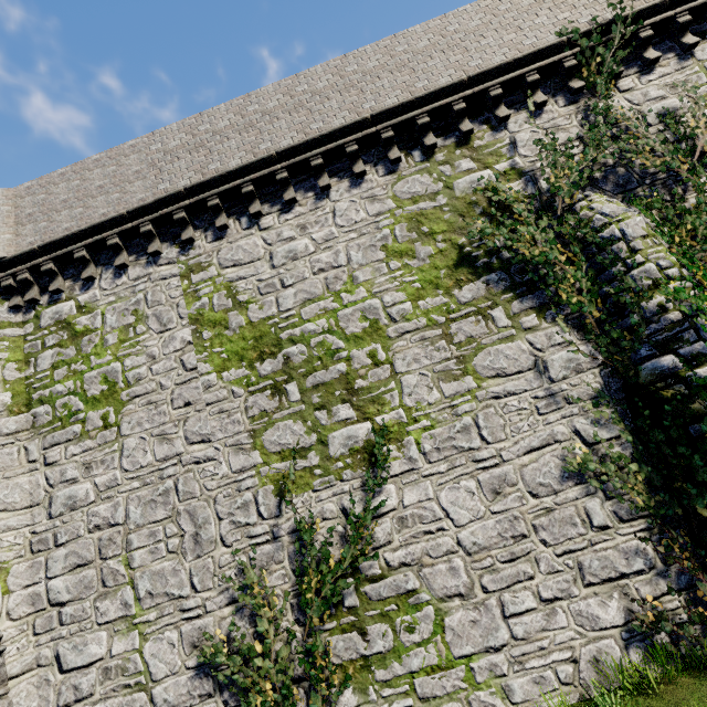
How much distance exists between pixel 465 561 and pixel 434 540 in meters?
0.66

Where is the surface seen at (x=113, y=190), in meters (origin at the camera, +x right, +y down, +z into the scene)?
(-6.81, -4.62, 10.02)

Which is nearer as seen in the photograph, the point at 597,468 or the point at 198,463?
the point at 597,468

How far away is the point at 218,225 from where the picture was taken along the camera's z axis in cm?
954

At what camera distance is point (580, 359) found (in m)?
7.50

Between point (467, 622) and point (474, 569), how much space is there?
901 millimetres

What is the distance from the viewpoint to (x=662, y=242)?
740 cm

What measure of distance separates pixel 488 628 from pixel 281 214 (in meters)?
10.3

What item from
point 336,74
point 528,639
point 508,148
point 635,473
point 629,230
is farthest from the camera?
point 336,74

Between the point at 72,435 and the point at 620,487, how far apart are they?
12174 millimetres

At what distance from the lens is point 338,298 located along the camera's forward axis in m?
8.68

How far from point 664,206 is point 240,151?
34.8ft

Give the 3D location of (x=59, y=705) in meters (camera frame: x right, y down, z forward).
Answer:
(-5.96, 7.13, 7.16)

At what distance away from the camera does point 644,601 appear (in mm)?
6117

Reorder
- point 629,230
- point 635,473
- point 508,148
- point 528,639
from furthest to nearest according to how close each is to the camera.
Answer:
point 508,148, point 629,230, point 635,473, point 528,639

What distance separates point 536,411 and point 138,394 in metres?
9.23

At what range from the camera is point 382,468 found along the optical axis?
7363 mm

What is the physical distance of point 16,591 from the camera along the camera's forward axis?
7781mm

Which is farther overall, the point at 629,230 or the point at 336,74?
the point at 336,74

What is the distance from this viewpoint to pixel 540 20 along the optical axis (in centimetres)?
945

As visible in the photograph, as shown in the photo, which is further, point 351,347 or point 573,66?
point 573,66

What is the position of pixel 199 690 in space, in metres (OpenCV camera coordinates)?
(-3.00, 6.56, 6.88)

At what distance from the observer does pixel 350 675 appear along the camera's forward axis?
21.6 ft
